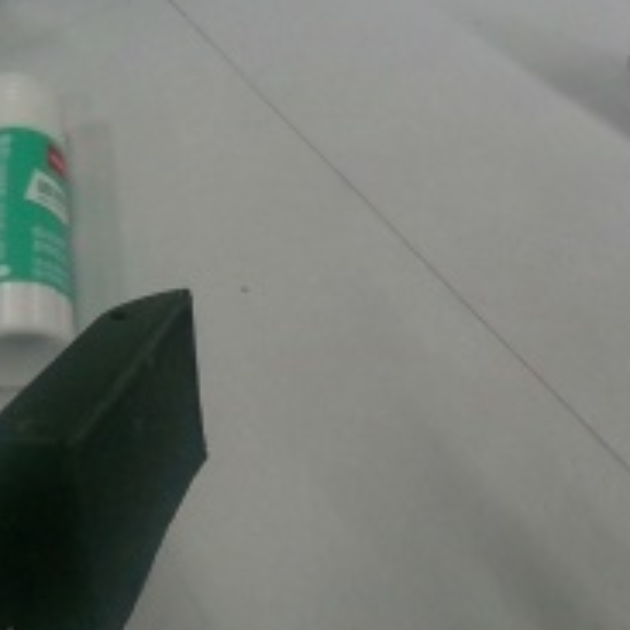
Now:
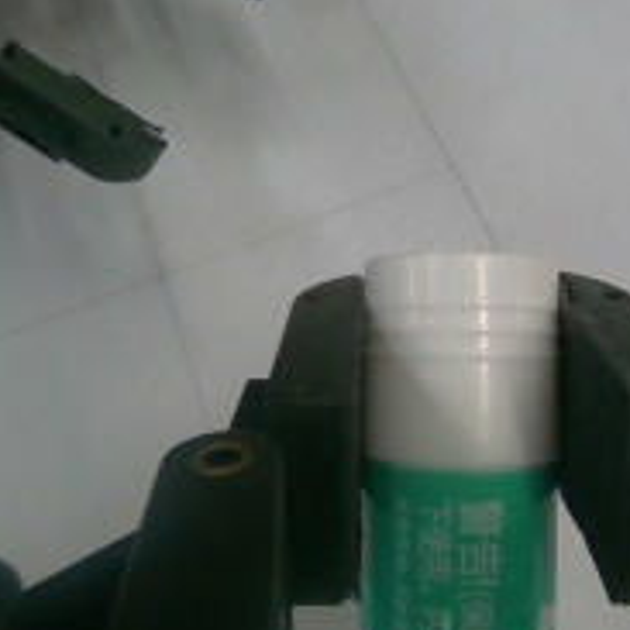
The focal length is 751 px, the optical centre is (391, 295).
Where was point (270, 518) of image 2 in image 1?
on the gripper
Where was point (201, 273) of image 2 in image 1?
out of view
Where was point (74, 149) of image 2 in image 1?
out of view
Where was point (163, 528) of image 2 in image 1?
on the gripper
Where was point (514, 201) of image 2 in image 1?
out of view
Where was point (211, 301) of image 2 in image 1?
out of view
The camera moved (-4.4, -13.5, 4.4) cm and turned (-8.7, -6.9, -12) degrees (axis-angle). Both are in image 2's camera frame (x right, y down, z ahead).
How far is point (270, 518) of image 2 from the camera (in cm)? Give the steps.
Same point in image 1: it moves with the camera, so can't triangulate
Depth by eye ~ 6.2 cm
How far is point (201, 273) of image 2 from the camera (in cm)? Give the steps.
Same point in image 1: out of view, so can't triangulate
Depth by eye ~ 21.6 cm
